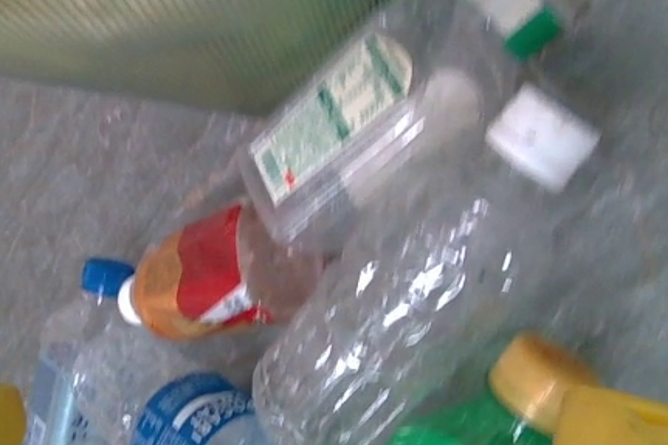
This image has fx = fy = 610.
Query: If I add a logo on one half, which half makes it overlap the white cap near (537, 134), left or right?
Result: right
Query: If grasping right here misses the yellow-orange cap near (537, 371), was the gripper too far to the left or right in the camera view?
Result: left
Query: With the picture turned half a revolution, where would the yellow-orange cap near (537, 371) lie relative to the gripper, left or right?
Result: left
